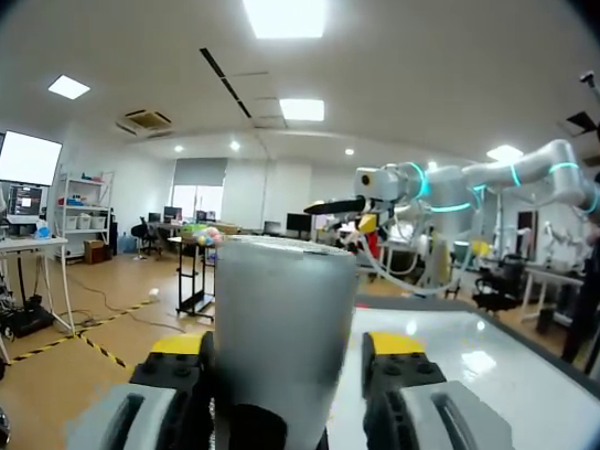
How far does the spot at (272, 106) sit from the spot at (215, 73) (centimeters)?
107 cm
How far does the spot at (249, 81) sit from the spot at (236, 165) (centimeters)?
274 cm
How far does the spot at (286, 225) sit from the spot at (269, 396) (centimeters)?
477 cm
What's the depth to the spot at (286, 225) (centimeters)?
482 cm
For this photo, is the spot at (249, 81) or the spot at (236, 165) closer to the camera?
The spot at (249, 81)
